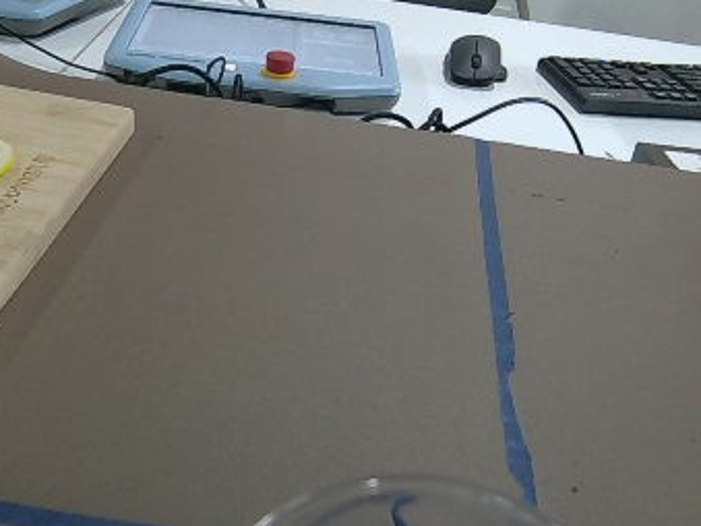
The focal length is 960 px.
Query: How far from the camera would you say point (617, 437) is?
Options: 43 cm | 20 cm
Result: 43 cm
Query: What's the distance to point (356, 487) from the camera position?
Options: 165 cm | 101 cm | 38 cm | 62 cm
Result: 38 cm
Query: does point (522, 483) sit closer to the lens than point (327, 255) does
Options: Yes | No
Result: Yes
